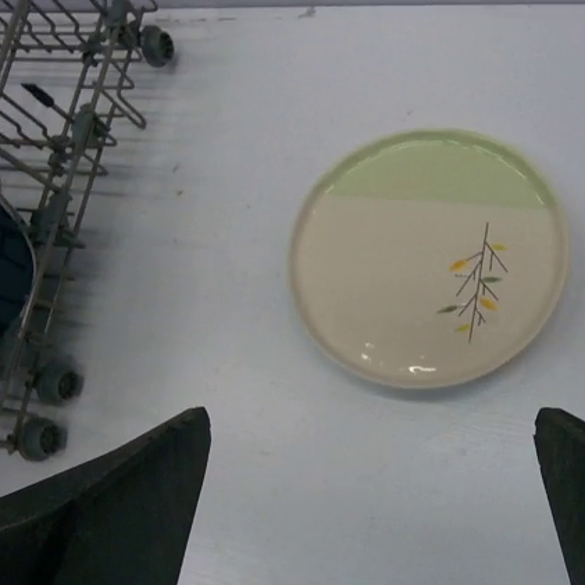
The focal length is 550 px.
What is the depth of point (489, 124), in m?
0.461
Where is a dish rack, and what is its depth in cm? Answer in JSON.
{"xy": [25, 145], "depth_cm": 49.1}
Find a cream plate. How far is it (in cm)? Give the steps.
Pixel: (430, 250)
Opposite edges: (291, 259), (567, 259)
Apparent size = 567 - 291 = 276 px
True size ≈ 20.9 cm
Distance = focal length * true size / apparent size = 550 * 20.9 / 276 = 41.6 cm
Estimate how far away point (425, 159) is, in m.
0.444
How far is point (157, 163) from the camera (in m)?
0.509
